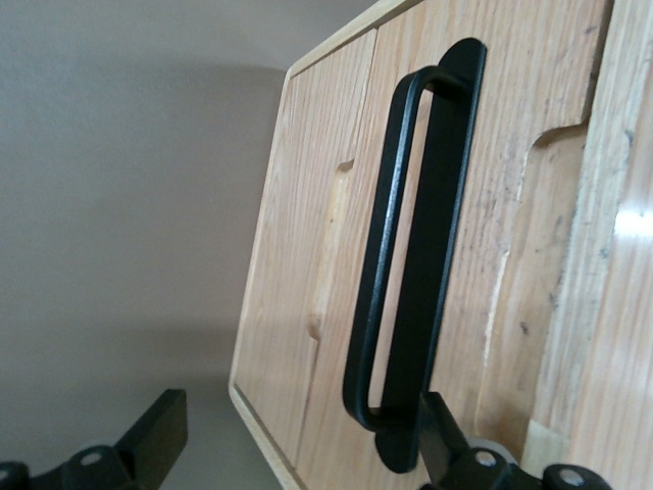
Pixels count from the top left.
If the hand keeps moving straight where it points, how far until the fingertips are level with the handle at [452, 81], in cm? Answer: around 3.3 cm
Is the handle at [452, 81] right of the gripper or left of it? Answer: right
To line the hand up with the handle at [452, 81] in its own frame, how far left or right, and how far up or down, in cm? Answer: right: 6.7 cm / up: 12.4 cm
